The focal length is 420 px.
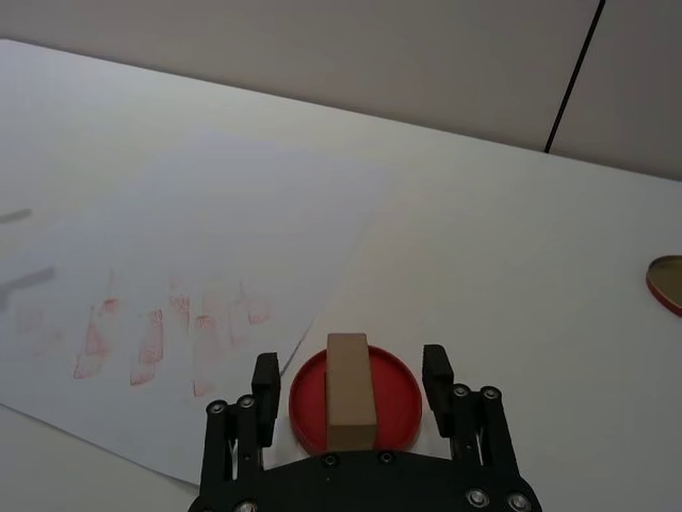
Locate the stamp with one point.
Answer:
(351,392)

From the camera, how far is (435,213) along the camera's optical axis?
1.118 feet

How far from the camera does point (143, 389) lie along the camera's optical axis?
211 mm

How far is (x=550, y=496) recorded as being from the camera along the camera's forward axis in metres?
0.183

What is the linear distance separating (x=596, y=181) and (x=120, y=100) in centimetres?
50.4

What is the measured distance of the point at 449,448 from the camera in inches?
7.73

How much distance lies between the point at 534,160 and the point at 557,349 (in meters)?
0.222

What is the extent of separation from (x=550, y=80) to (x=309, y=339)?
32.5cm

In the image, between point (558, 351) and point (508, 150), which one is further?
point (508, 150)

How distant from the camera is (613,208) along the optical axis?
350 mm

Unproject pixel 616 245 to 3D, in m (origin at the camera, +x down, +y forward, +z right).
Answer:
(-0.008, 0.316, 0.211)

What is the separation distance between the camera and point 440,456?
0.634 ft

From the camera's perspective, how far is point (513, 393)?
223 mm

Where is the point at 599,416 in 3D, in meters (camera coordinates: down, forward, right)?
(0.083, 0.215, 0.135)

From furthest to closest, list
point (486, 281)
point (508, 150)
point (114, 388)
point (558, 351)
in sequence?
point (508, 150) > point (486, 281) > point (558, 351) > point (114, 388)

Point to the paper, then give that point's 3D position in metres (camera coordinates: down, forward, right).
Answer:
(193, 289), at (0.021, 0.267, -0.093)

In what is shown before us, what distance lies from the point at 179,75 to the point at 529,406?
549 millimetres

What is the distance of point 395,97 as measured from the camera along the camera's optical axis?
1.475 ft

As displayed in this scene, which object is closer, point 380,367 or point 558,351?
point 380,367
